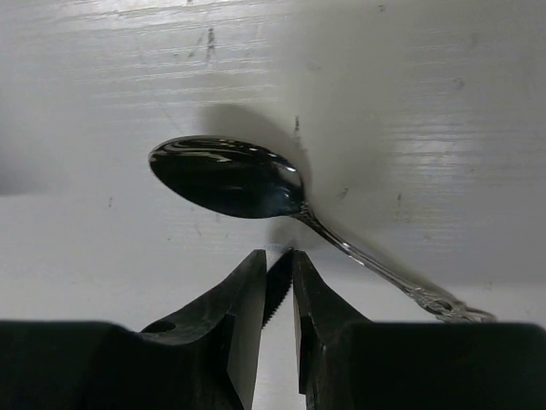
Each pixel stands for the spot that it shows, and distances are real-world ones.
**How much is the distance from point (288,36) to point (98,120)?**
about 0.074 m

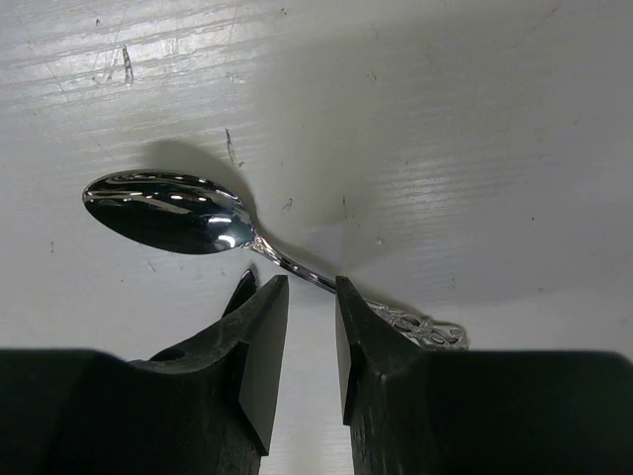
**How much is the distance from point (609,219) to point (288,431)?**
about 0.193 m

